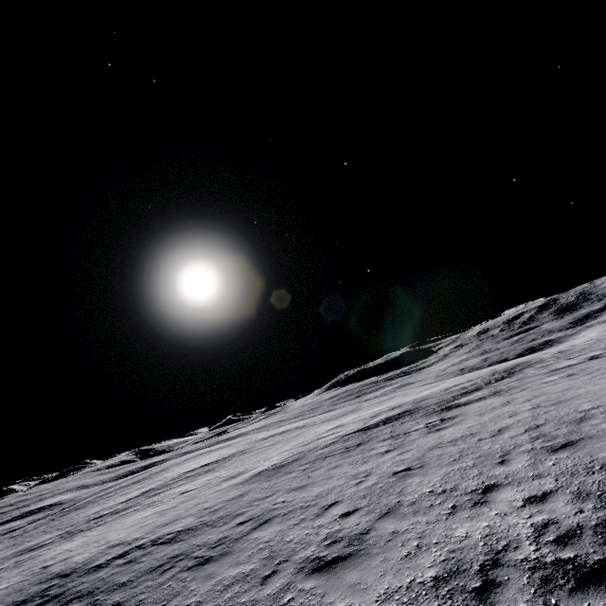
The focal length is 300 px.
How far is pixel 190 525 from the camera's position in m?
11.5

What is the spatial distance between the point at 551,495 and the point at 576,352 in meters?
20.1

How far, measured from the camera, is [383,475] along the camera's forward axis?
9227mm

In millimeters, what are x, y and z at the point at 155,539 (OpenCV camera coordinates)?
(-5566, 8930, 11453)

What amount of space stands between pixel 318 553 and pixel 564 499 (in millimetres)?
4599

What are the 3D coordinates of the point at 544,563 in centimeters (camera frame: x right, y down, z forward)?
(315, 339, 394)

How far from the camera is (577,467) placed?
587cm

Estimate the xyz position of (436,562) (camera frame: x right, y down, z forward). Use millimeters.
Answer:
(2060, 4024, 4691)

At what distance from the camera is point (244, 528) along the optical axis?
9.09m

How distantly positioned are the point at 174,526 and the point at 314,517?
765cm

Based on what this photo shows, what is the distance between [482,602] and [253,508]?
8791 millimetres

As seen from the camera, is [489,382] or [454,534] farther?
[489,382]

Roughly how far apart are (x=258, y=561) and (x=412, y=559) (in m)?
3.70

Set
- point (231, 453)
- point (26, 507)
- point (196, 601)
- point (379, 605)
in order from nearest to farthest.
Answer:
1. point (379, 605)
2. point (196, 601)
3. point (231, 453)
4. point (26, 507)

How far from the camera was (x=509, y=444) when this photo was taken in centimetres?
810

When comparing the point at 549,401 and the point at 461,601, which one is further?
the point at 549,401

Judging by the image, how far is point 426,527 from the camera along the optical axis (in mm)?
5703

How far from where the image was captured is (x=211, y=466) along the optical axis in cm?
2878

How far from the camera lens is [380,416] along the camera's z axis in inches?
878

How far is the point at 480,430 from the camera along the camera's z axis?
33.5 feet

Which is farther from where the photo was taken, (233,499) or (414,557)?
(233,499)

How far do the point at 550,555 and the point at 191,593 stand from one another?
6.90m

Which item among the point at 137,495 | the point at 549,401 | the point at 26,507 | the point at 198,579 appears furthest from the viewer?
the point at 26,507
